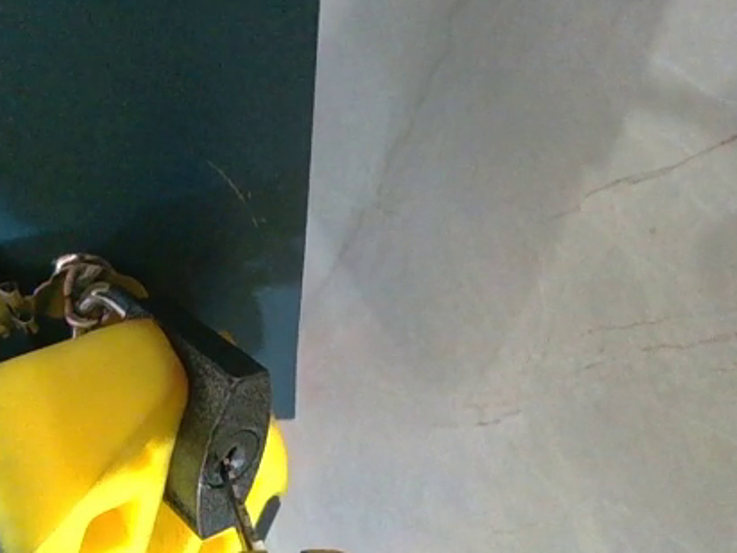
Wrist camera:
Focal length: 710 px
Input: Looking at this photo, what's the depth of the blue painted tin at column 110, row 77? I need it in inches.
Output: approx. 3.8 in
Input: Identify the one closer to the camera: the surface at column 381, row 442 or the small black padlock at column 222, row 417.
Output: the small black padlock at column 222, row 417
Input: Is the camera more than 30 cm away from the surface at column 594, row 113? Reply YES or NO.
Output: NO
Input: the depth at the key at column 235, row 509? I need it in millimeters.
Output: approx. 117 mm
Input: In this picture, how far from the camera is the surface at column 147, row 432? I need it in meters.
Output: approx. 0.104 m
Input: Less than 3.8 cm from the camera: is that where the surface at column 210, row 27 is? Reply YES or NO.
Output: NO
